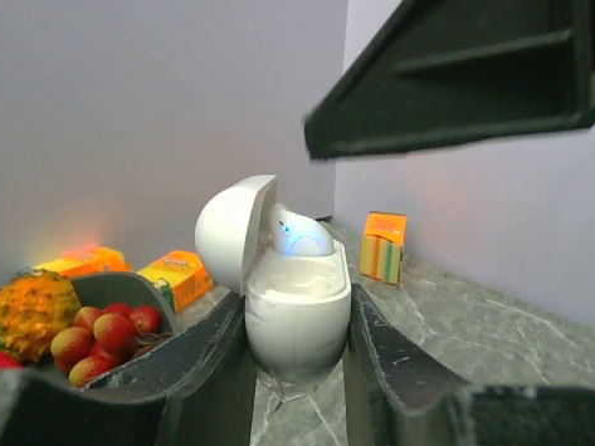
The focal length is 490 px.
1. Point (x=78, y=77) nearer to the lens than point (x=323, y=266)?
No.
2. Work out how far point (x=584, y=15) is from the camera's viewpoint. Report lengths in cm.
Roughly 12.0 cm.
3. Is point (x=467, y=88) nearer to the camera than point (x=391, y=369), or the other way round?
Point (x=391, y=369).
